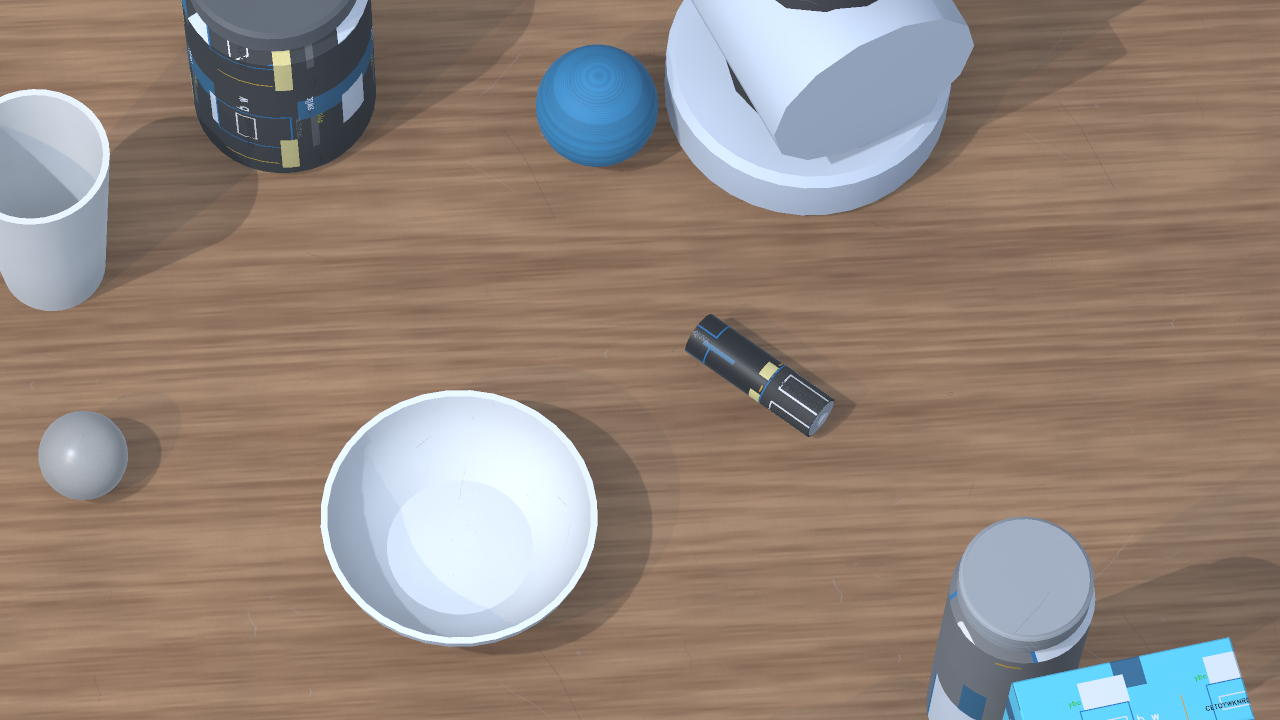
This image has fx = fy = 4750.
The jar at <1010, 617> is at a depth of 1.96 meters.
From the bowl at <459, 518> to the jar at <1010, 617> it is 0.29 meters.
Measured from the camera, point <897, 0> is 2.10 meters away.
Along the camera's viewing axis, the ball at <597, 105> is 2.17 meters out.
